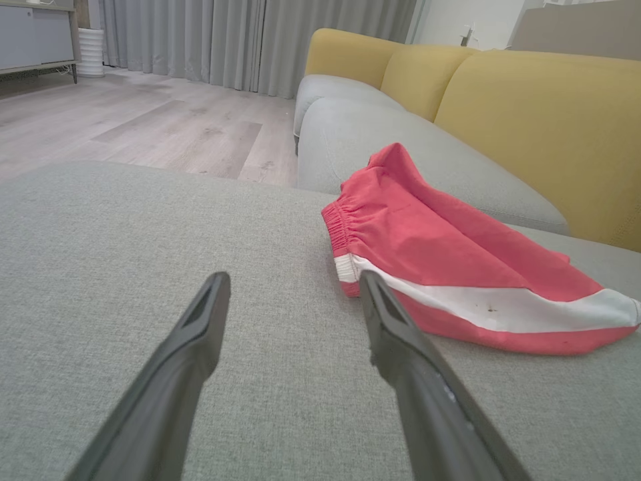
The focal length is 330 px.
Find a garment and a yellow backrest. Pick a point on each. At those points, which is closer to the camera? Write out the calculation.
Garment: pixel (490, 291), depth ≈ 24.9 cm
Yellow backrest: pixel (597, 125), depth ≈ 71.2 cm
Comparison: 24.9 < 71.2
Closer to the camera: garment
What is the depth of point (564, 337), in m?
0.249
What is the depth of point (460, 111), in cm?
134.3
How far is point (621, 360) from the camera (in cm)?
25.4
